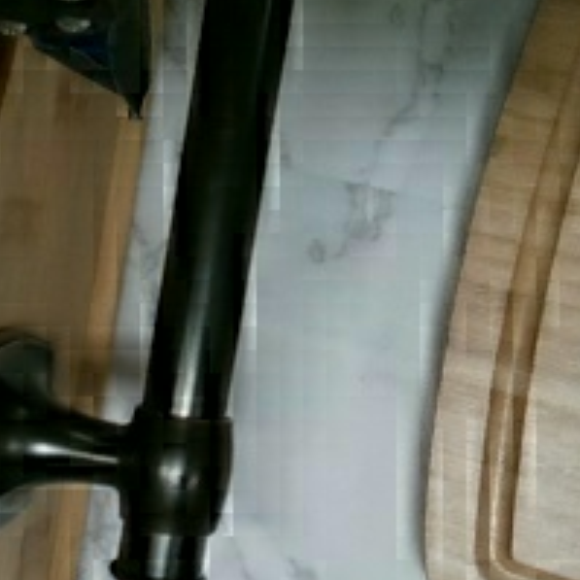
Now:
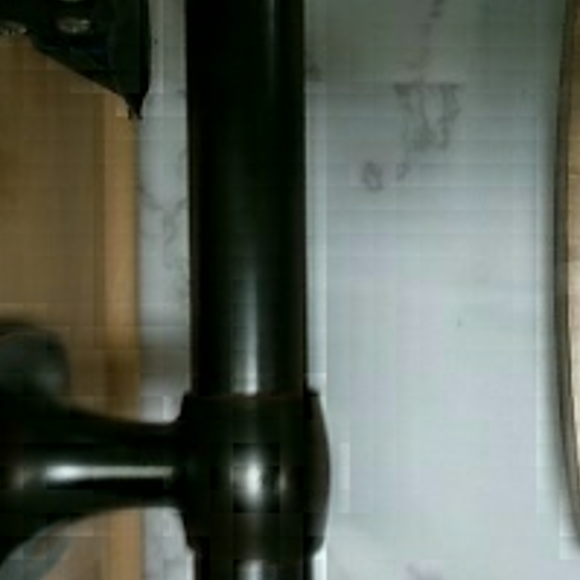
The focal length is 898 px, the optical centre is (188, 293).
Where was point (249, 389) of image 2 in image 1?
[182, 412]
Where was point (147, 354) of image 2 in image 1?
[114, 359]
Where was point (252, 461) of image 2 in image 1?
[175, 458]
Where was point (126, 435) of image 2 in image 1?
[89, 429]
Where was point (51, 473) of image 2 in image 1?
[31, 447]
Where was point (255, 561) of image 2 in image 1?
[165, 532]
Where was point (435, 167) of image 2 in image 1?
[365, 253]
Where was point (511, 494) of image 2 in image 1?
[378, 516]
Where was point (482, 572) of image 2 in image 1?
[345, 572]
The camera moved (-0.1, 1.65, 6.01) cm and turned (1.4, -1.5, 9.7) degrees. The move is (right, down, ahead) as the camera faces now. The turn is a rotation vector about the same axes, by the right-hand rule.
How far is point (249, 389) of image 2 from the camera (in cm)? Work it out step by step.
Same point in image 1: (182, 412)
Lens distortion: small
Corrected for the turn = (182, 412) rotated by (-1.4, 1.5, -9.7) degrees = (227, 432)
Parallax in y = 432 - 389 = 43 px
Pixels from centre = 432 - 293 = 139 px
Depth = (focal length * move down - pixels from centre * move ahead) / parallax = (898 * 1.65 - 139 * 6.01) / 43 = (1481.7 - 835.39) / 43 = 646.31 / 43 = 15.0 cm
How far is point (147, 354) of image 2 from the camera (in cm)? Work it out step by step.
Same point in image 1: (114, 359)
Lens distortion: small
Corrected for the turn = (114, 359) rotated by (-1.4, 1.5, -9.7) degrees = (151, 390)
Parallax in y = 390 - 354 = 36 px
Pixels from centre = 390 - 293 = 97 px
Depth = (focal length * move down - pixels from centre * move ahead) / parallax = (898 * 1.65 - 97 * 6.01) / 36 = (1481.7 - 582.97) / 36 = 898.73 / 36 = 25.0 cm
